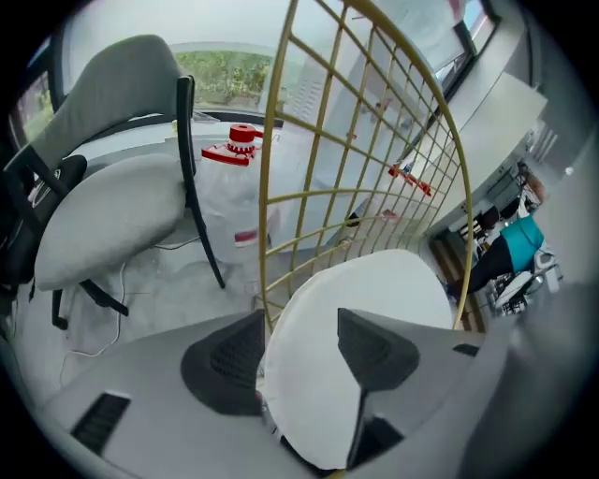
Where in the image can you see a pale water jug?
(230,192)

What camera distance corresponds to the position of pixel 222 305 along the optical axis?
0.502m

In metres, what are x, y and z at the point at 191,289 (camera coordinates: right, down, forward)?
(-0.447, 0.204, 0.491)

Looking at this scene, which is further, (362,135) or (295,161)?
(295,161)

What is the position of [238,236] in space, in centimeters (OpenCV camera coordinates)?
(-19.6, -1.5, 43.9)

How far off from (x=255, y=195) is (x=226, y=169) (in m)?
0.099

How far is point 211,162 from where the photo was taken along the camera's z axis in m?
0.281

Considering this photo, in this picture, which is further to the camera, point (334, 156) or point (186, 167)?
point (334, 156)

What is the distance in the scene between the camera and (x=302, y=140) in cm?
32.7

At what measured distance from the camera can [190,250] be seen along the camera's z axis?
575 millimetres

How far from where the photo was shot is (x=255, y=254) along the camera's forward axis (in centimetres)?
60.7

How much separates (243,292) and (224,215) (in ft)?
1.176

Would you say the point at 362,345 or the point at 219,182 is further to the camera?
the point at 219,182

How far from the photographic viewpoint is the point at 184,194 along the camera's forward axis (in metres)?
0.225

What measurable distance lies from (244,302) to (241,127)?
1.941 feet

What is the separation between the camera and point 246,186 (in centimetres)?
32.4

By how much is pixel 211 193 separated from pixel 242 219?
110mm

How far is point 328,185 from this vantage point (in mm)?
373
